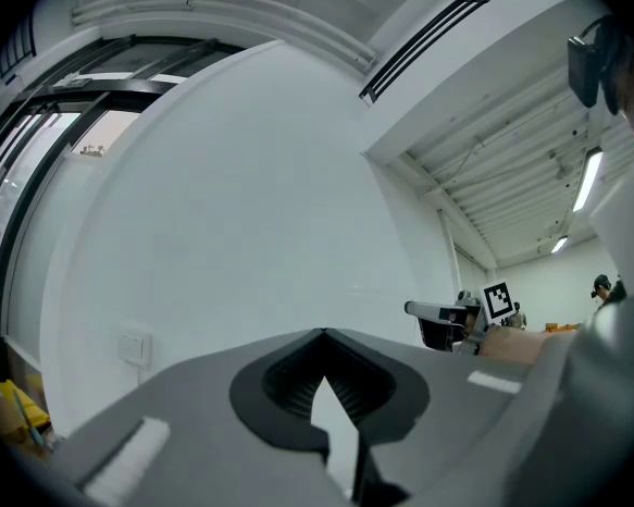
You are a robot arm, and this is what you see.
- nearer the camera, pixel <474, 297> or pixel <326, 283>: Pixel <474, 297>.
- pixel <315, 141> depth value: 777 millimeters.
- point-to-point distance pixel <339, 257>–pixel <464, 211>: 2310 millimeters.
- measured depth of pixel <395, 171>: 1112 millimeters.
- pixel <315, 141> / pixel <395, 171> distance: 704 millimeters.
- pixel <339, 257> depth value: 647 millimeters.
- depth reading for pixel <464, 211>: 1733 millimeters.
